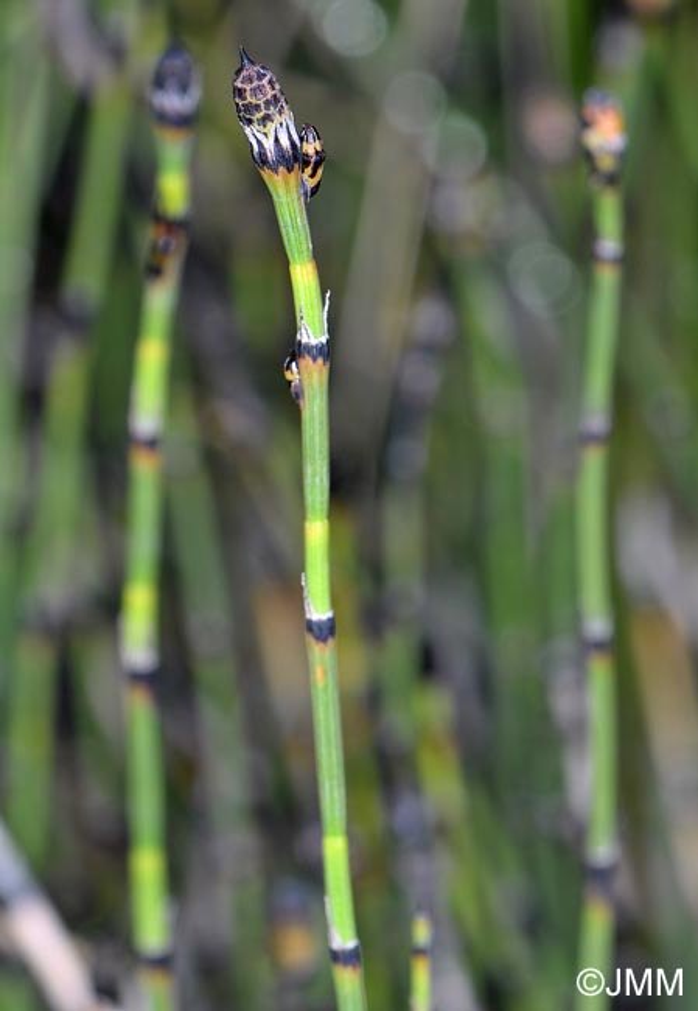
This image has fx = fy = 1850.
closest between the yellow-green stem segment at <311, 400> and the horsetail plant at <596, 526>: the yellow-green stem segment
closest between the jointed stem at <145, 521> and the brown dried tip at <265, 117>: the brown dried tip
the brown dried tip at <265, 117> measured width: 0.7 cm
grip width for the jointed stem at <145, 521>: 0.6 cm
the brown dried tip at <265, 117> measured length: 1.8 cm
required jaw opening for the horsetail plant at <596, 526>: 0.6 cm
